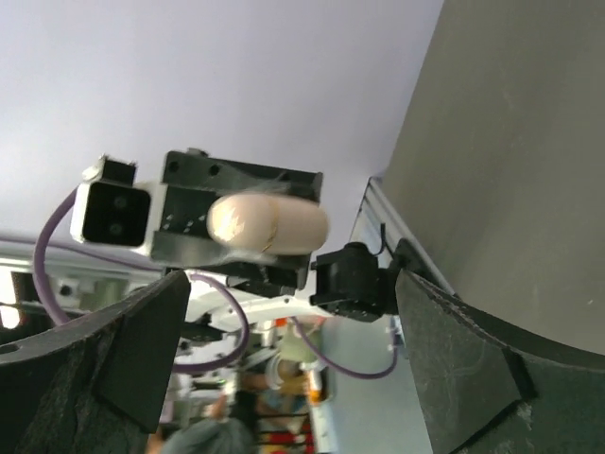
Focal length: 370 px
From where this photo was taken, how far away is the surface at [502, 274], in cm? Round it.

Approximately 38 cm.

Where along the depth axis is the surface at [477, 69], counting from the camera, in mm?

Approximately 454 mm.

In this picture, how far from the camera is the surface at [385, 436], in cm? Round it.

Approximately 56 cm.

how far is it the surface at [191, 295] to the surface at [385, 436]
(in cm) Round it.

Approximately 37 cm.

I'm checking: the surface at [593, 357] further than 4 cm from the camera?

Yep.

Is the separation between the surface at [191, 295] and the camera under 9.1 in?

Nope.

